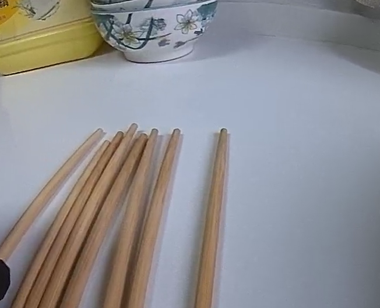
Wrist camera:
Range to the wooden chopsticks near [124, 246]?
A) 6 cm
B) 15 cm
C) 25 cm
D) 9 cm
B) 15 cm

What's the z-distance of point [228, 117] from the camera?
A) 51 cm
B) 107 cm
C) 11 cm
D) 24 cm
D) 24 cm

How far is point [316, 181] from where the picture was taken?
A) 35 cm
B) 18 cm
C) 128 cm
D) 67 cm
B) 18 cm

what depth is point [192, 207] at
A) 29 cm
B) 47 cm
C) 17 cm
C) 17 cm

